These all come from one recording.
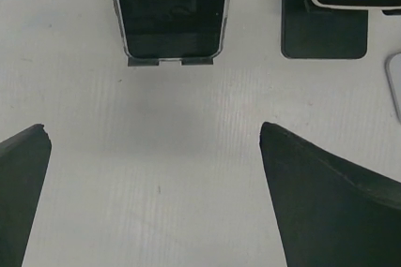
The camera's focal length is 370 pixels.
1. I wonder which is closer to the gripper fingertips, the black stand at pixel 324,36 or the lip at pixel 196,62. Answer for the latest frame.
lip
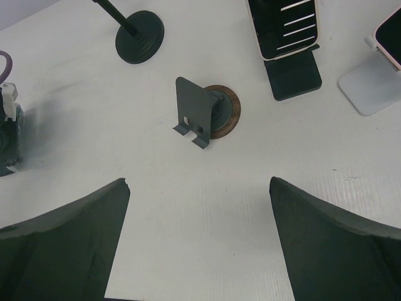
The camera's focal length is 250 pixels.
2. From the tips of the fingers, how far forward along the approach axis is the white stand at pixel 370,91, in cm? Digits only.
19.1
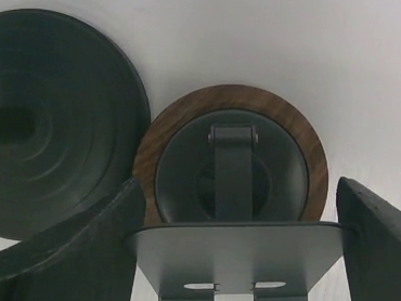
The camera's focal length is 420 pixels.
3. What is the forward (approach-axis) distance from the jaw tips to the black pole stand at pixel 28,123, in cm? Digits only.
4.3
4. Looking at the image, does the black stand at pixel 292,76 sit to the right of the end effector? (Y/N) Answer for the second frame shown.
Y
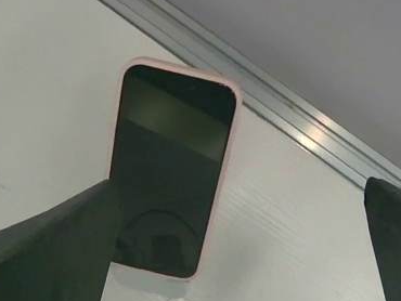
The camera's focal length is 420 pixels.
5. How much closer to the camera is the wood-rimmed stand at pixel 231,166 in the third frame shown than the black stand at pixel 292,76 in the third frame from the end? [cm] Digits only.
20.1
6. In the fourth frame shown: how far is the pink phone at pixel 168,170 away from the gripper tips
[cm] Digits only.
13.3
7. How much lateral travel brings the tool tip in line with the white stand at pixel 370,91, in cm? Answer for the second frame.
22.8 right
